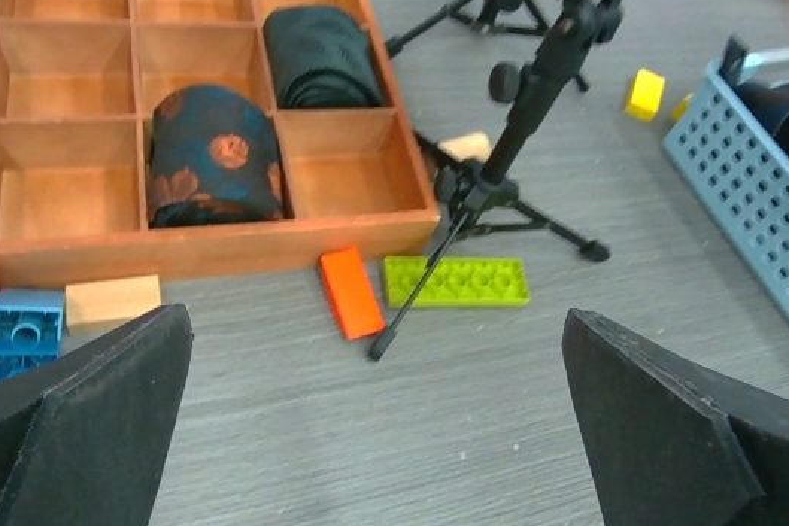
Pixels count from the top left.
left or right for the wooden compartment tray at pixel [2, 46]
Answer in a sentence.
Aligning the TCP with the wooden compartment tray requires a shift to the left.
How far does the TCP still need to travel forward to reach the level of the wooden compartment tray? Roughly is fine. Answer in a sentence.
Depth-wise, along the approach, the wooden compartment tray lies in front of the fingers by 28 centimeters.
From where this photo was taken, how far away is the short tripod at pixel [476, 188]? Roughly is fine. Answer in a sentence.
From the viewpoint of this photo, the short tripod at pixel [476, 188] is 39 centimeters away.
